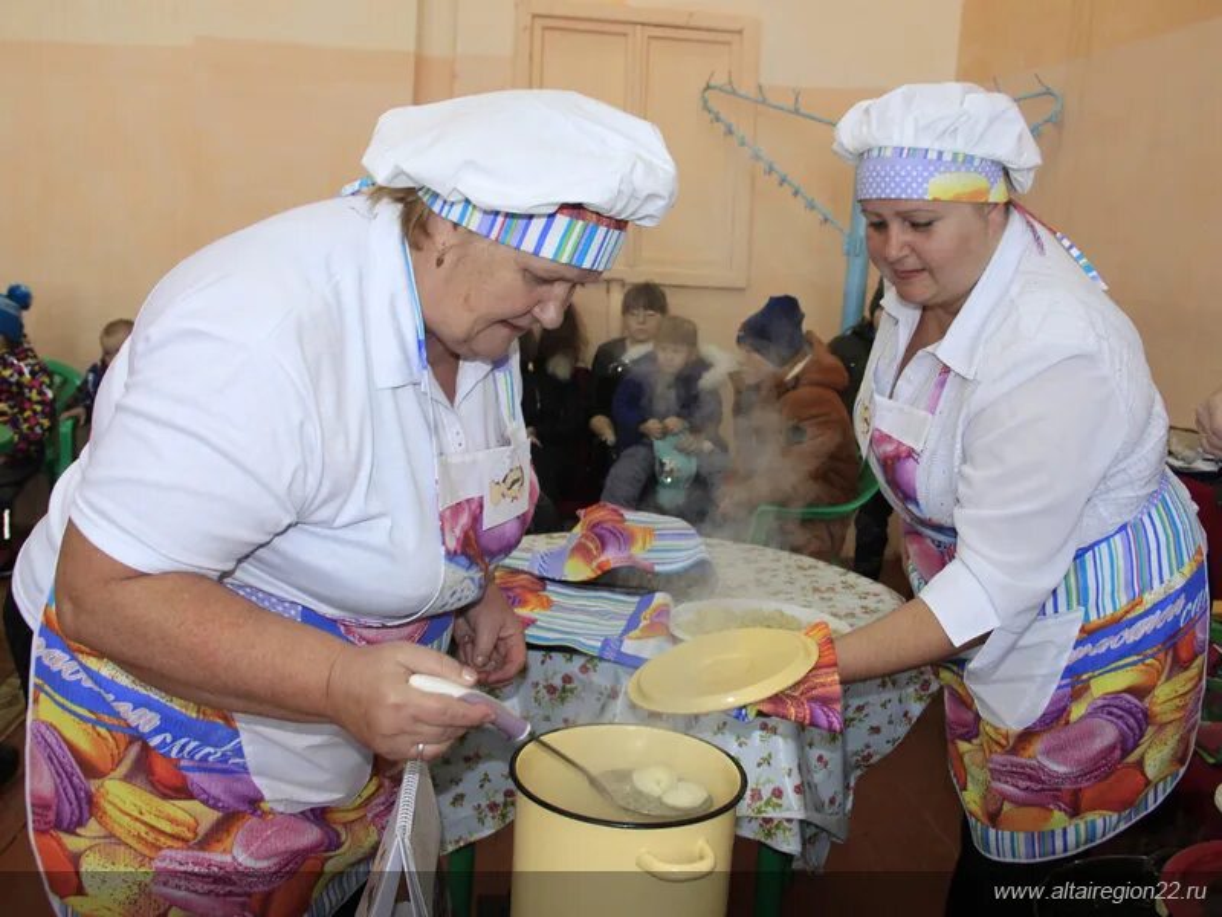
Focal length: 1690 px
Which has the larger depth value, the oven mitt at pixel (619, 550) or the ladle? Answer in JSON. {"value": "oven mitt"}
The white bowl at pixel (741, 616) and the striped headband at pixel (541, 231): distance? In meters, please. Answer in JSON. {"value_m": 0.78}
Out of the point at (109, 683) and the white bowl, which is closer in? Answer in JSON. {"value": "point at (109, 683)"}
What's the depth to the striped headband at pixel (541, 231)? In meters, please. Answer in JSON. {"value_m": 1.55}
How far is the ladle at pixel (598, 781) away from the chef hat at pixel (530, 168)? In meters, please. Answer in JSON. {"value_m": 0.56}
